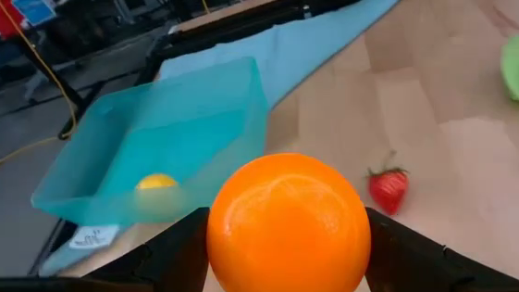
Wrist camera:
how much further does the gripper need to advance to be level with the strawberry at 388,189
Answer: 0.120 m
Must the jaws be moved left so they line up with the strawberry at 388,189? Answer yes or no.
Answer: no
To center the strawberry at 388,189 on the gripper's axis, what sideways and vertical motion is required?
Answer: 0.091 m to the right; 0.040 m down
